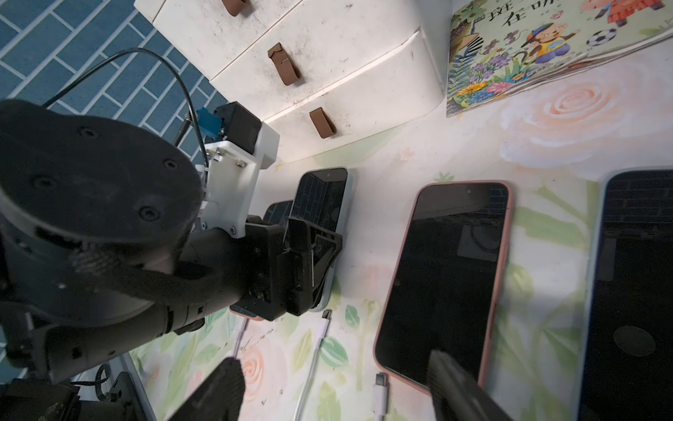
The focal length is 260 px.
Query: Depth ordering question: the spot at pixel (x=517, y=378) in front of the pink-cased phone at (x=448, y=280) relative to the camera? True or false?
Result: true
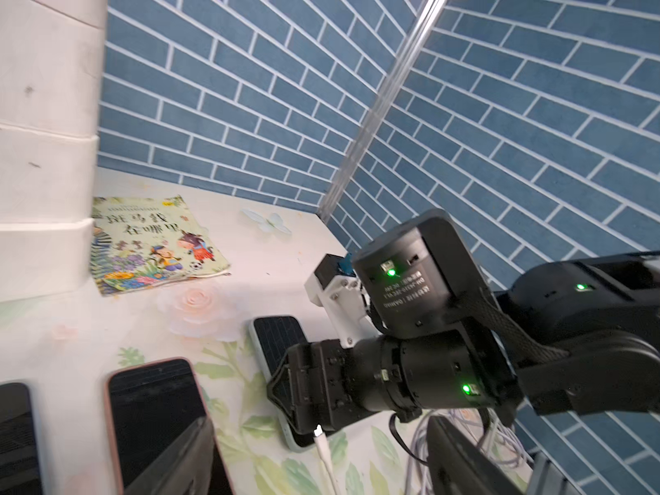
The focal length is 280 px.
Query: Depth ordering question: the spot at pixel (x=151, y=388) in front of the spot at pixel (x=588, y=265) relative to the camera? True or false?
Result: false
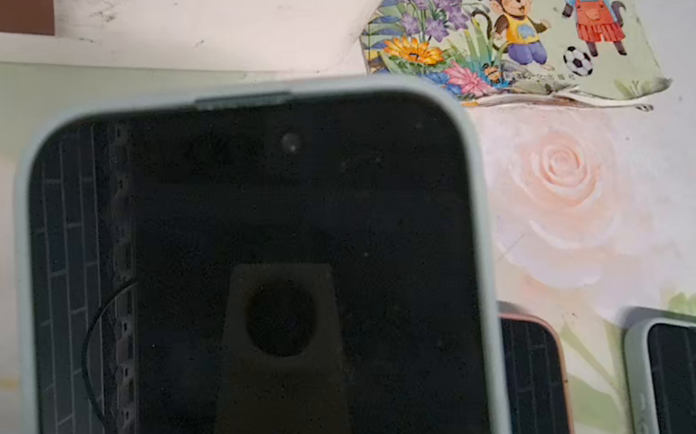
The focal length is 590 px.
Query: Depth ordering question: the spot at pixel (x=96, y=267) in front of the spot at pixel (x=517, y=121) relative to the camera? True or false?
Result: true
